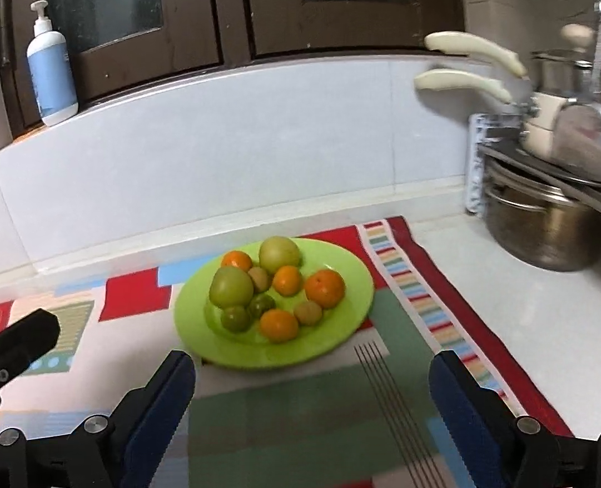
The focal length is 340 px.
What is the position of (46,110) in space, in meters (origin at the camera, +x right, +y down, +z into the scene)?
(-0.348, -0.186, 0.346)

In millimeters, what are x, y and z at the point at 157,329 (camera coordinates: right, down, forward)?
(-167, 98, 365)

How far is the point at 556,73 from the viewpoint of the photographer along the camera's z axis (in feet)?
0.958

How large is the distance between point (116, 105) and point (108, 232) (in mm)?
182

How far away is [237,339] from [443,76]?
0.402 m

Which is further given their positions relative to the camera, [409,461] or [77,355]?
[77,355]

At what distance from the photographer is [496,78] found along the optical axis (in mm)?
434

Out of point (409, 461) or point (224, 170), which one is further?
point (224, 170)

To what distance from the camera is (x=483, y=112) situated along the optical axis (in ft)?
1.513

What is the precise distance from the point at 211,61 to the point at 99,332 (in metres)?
0.393

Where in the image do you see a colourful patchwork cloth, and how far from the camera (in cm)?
[284,437], 23.6 cm

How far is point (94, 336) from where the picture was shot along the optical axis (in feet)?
1.180

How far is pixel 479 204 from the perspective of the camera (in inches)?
19.46

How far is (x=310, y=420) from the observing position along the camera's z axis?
0.813 feet

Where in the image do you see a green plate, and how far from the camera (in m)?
(190, 325), 0.341 m

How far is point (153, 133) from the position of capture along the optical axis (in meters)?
0.394

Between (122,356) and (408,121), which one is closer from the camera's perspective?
(122,356)

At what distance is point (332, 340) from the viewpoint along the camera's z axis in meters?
0.300

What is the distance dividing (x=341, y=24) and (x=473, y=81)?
8.20 inches
